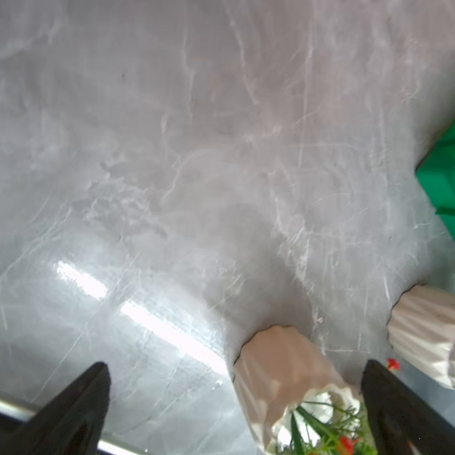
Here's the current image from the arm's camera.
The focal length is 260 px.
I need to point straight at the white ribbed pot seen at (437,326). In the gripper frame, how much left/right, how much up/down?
Right by 205 millimetres / down by 117 millimetres
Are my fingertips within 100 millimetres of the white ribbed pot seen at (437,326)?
No
